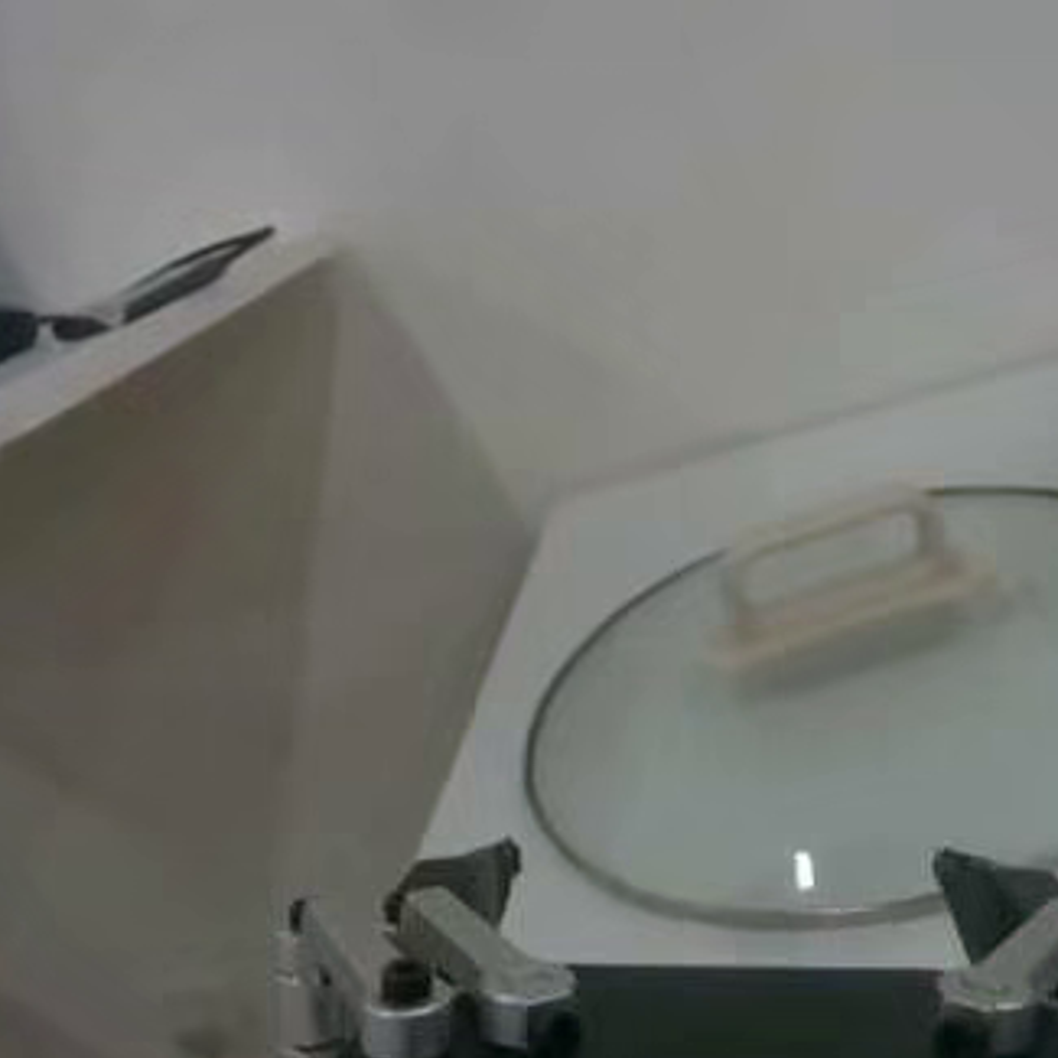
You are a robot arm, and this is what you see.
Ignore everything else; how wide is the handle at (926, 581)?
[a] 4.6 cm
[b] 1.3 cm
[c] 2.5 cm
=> a
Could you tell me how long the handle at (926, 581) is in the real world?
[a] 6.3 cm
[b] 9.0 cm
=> b
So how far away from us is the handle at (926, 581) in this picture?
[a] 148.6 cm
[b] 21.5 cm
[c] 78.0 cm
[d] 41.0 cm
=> d
